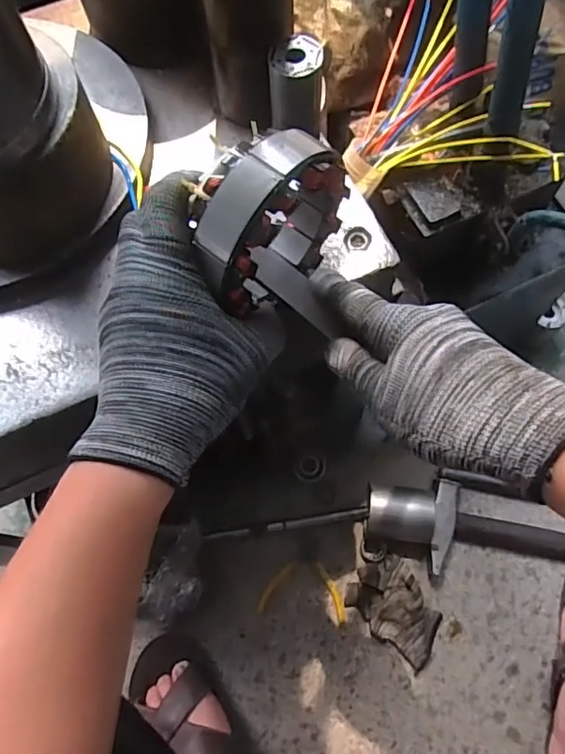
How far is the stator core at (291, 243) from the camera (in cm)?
32.4
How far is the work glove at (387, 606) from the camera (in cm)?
71.2
